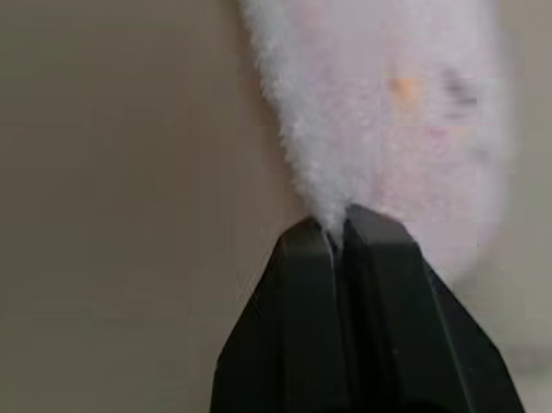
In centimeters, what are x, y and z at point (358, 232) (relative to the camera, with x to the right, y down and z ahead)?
(1.1, 0.3, 8.0)

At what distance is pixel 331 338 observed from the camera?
0.064m

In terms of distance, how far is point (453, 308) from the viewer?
0.069 m

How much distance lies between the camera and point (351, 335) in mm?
71

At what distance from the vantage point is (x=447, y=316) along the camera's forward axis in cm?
6.8

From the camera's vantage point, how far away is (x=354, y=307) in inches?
2.87

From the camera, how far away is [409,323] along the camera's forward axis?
0.209ft

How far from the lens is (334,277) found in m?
0.072

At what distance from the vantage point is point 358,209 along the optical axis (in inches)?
3.48

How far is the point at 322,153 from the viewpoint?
0.094 metres
